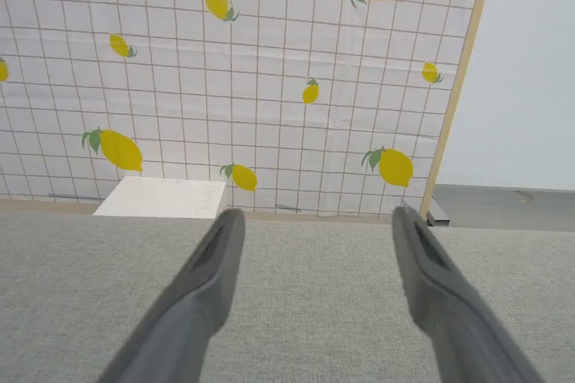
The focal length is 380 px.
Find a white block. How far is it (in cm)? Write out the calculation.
Location: (162, 198)
Opposite edges: (108, 195), (220, 199)
Span in pixels = sqrt((220 - 108)^2 + (199 - 195)^2) = 112 px
True span: about 22.6 cm
Distance = focal length * true span / span in pixels = 380 * 22.6 / 112 = 76.7 cm
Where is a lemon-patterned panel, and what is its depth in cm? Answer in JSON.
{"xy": [159, 71], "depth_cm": 72.3}
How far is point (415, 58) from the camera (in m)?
0.73
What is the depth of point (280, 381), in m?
0.19
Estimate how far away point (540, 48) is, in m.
0.91
